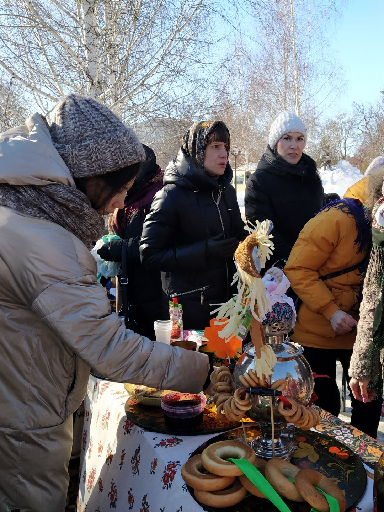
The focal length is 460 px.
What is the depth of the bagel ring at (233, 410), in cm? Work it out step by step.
Endpoints: (225, 401), (241, 419)
True size ≈ 7.0 cm
Apparent size = √((241 - 225)² + (419 - 401)²) = 24 px
Distance = focal length · true size / apparent size = 460 · 7.0 / 24 = 134.2 cm
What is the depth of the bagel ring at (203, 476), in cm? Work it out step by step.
Endpoints: (186, 461), (226, 487)
True size ≈ 12.5 cm
Apparent size = √((226 - 186)² + (487 - 461)²) = 48 px
Distance = focal length · true size / apparent size = 460 · 12.5 / 48 = 119.8 cm
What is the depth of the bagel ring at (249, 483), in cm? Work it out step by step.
Endpoints: (254, 457), (254, 496)
True size ≈ 10.2 cm
Apparent size = 496 - 457 = 39 px
Distance = focal length · true size / apparent size = 460 · 10.2 / 39 = 120.3 cm
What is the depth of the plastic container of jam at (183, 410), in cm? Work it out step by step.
Endpoints: (160, 404), (205, 404)
True size ≈ 15.4 cm
Apparent size = 205 - 160 = 45 px
Distance = focal length · true size / apparent size = 460 · 15.4 / 45 = 157.4 cm
